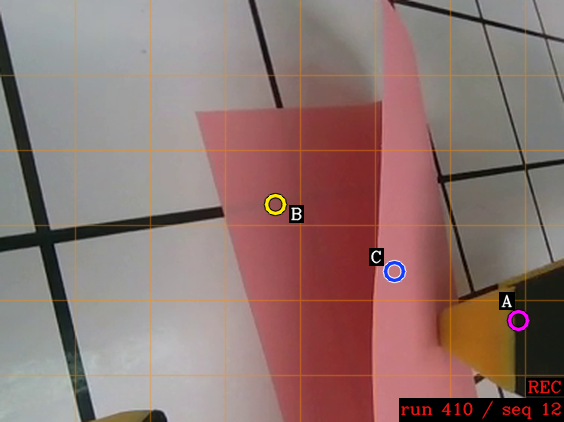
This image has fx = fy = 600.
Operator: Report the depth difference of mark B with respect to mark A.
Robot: Around 36 millimeters
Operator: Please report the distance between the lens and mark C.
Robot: Around 195 millimeters
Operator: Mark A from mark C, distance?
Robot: Around 44 millimeters
